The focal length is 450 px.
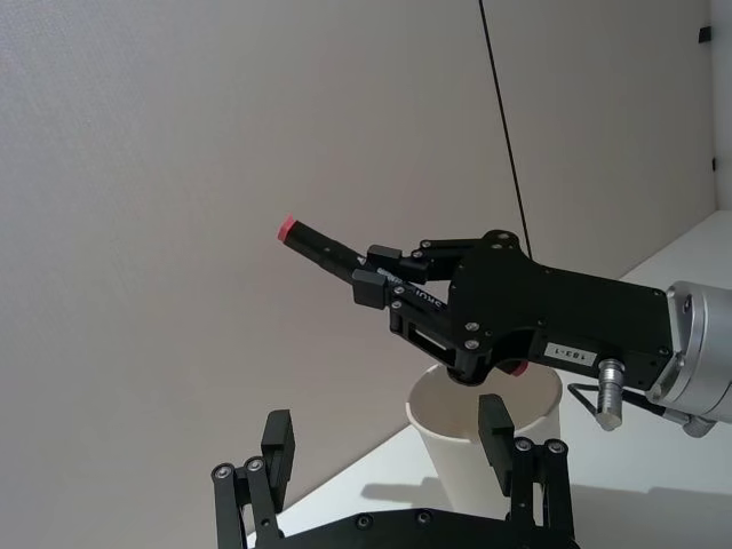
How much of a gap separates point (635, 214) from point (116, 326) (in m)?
0.597

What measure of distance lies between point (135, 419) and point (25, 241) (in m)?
0.133

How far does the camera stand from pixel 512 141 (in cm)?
45.9

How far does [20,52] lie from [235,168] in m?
0.134

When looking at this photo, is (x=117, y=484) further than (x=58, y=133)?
Yes

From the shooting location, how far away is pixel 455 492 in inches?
9.67

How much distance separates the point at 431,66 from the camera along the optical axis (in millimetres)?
399

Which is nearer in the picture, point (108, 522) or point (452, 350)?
point (452, 350)

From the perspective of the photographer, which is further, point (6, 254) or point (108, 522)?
point (108, 522)

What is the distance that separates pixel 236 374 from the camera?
340 mm

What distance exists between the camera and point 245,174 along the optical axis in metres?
0.328

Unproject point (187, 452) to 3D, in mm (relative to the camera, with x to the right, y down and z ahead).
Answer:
(-132, 135, 326)

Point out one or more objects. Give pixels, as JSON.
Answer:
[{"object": "cup", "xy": [480, 456]}]

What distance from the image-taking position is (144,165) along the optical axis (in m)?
0.293

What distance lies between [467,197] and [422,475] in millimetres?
254

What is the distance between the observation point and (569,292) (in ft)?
0.676

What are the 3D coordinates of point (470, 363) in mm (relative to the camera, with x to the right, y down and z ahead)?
(44, 41, 191)

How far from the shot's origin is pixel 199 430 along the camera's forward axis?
1.081 feet
